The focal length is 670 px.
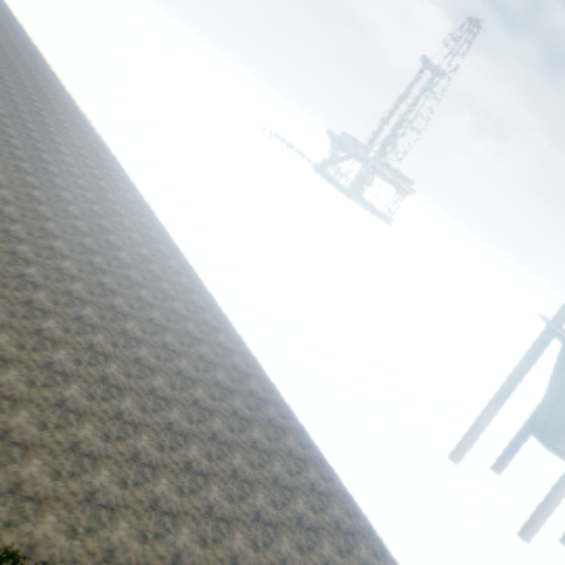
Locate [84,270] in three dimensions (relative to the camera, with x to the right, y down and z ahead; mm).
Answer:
(-4378, -317, 16221)

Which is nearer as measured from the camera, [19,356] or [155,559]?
[155,559]

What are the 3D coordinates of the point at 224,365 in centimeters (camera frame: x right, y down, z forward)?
(-122, 190, 1622)

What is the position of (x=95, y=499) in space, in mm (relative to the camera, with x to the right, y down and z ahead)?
(-2396, 2855, 9594)

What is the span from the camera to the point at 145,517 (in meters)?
9.83

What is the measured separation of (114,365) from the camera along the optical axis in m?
13.1

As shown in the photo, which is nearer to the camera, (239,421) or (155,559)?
(155,559)

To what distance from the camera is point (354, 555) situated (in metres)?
12.1

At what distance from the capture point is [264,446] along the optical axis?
1376 centimetres

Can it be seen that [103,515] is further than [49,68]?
No

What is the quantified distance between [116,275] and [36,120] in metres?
11.7

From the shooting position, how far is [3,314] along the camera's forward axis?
489 inches

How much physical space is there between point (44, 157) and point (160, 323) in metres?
9.16

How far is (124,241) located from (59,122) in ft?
35.1

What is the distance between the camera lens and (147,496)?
1027 cm

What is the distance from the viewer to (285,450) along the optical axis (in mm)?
14141

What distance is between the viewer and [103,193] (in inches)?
898

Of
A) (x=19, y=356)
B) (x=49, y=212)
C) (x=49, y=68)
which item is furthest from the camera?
(x=49, y=68)

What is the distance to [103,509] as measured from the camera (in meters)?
9.51

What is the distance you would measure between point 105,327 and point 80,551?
6219mm

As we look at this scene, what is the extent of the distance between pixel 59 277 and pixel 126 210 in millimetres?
7927

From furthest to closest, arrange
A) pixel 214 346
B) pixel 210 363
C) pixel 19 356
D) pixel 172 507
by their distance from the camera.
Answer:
pixel 214 346, pixel 210 363, pixel 19 356, pixel 172 507

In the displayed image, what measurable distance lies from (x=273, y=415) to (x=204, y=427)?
265cm
